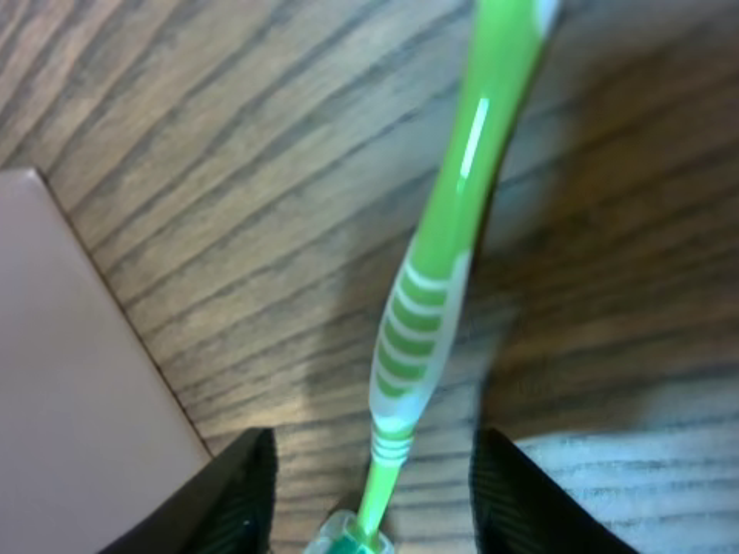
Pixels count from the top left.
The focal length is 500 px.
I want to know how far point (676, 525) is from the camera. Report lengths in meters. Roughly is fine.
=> approx. 0.09 m
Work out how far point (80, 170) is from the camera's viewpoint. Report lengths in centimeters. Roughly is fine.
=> approx. 11 cm
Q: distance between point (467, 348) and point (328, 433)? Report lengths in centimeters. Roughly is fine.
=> approx. 4 cm
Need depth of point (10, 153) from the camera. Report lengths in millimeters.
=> approx. 117 mm
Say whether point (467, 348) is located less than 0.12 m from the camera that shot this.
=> yes
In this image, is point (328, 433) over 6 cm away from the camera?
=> yes
